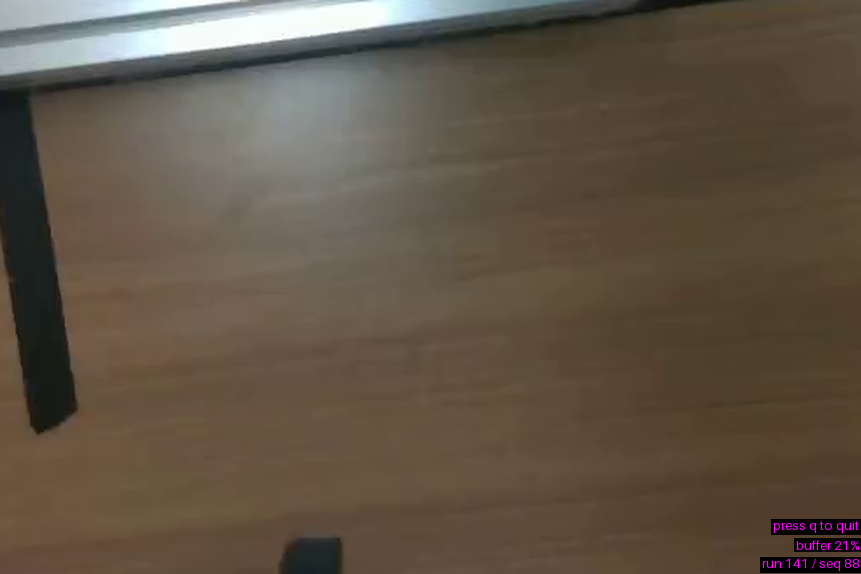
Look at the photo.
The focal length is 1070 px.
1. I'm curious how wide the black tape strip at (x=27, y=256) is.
It measures about 2.4 centimetres.
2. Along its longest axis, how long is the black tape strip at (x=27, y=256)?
Maybe 15.9 centimetres.
